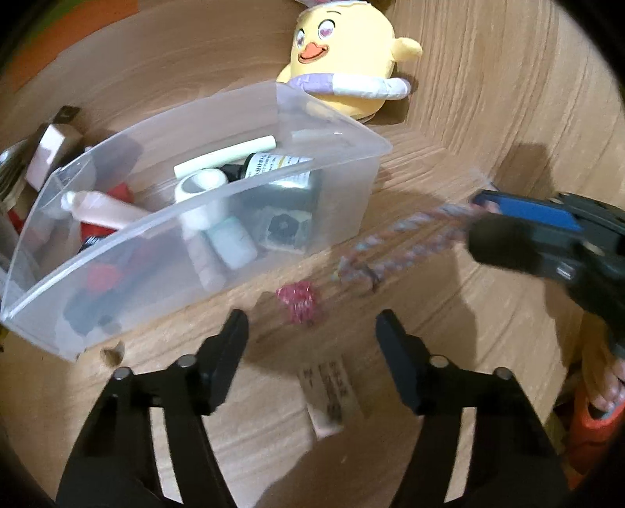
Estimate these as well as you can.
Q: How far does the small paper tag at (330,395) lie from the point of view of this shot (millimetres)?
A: About 103 millimetres.
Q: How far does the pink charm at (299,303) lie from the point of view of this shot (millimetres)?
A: About 141 millimetres.
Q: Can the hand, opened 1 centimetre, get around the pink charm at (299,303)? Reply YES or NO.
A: NO.
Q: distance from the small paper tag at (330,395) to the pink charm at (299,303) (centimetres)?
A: About 5.8 centimetres.
